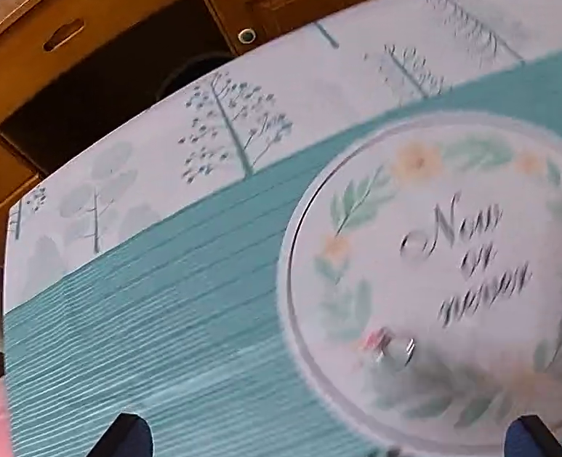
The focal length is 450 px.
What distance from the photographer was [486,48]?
28.5 centimetres

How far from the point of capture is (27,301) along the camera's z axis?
0.319m

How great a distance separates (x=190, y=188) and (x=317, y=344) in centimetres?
14.7

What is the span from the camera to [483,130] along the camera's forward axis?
9.86 inches

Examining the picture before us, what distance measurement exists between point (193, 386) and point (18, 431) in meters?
0.160

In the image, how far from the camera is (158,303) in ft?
0.880

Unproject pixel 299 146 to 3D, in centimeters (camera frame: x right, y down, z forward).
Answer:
(1.2, -5.4, 29.1)

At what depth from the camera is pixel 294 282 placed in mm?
243

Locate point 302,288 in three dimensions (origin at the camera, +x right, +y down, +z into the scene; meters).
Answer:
(0.012, 0.032, 0.239)

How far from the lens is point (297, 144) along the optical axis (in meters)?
0.293

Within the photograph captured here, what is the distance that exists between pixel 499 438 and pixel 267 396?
4.59 inches

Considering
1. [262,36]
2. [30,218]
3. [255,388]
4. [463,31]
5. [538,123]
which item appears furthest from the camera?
[262,36]

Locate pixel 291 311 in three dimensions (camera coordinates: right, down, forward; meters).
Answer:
(0.005, 0.044, 0.235)

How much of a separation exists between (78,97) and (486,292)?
840 mm

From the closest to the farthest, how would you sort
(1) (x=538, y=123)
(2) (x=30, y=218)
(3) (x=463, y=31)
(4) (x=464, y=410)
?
1. (4) (x=464, y=410)
2. (1) (x=538, y=123)
3. (3) (x=463, y=31)
4. (2) (x=30, y=218)

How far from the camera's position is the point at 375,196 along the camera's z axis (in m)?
0.252

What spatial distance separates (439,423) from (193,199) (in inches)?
8.18

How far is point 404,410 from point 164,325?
148mm

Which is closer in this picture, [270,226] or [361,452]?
[361,452]

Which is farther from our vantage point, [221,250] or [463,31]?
[463,31]

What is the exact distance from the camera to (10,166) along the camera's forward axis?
2.779ft

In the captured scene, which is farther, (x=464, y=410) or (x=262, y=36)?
(x=262, y=36)

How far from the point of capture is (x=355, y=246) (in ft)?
0.791
